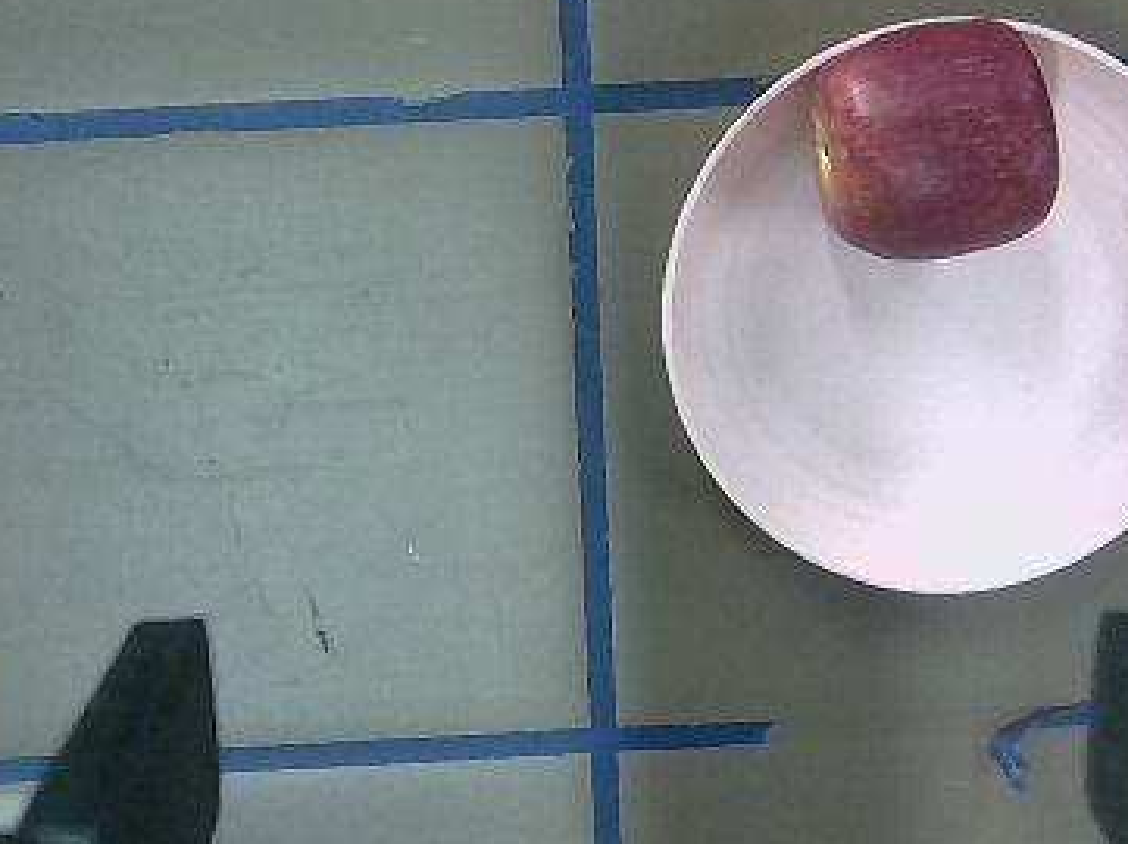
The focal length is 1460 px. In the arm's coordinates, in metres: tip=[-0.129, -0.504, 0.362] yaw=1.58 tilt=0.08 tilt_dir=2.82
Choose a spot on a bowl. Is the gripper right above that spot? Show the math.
Bowl: at (951, 426)
Where the gripper would land: (572, 276)
Offset right in the image: about 0.135 m
Offset up in the image: about -0.055 m
Image right, in the arm's axes = (cos(yaw), sin(yaw)) = (cos(1.58), sin(1.58)) = (-0.009, 1.000)
Image up, in the arm's axes = (-sin(yaw), cos(yaw)) = (-1.000, -0.009)
Move = offset right * image right + offset up * image up = 0.135 * (-0.009, 1.000) + (-0.055) * (-1.000, -0.009) = (0.054, 0.135) m
New position = tip + move = (-0.129, -0.504) + (0.054, 0.135) = (-0.075, -0.369) m
Length of the move = sqrt(0.054^2 + 0.135^2) = 0.145 m
Lined up (within 0.02 m)? 0.145 >= 0.02, so no
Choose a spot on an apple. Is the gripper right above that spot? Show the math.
Apple: at (932, 117)
Where the gripper would land: (572, 276)
Offset right in the image: about 0.107 m
Offset up in the image: about 0.056 m
Image right, in the arm's axes = (cos(yaw), sin(yaw)) = (cos(1.58), sin(1.58)) = (-0.009, 1.000)
Image up, in the arm's axes = (-sin(yaw), cos(yaw)) = (-1.000, -0.009)
Move = offset right * image right + offset up * image up = 0.107 * (-0.009, 1.000) + 0.056 * (-1.000, -0.009) = (-0.057, 0.106) m
New position = tip + move = (-0.129, -0.504) + (-0.057, 0.106) = (-0.186, -0.398) m
Length of the move = sqrt((-0.057)^2 + 0.106^2) = 0.120 m
Lined up (within 0.02 m)? 0.120 >= 0.02, so no
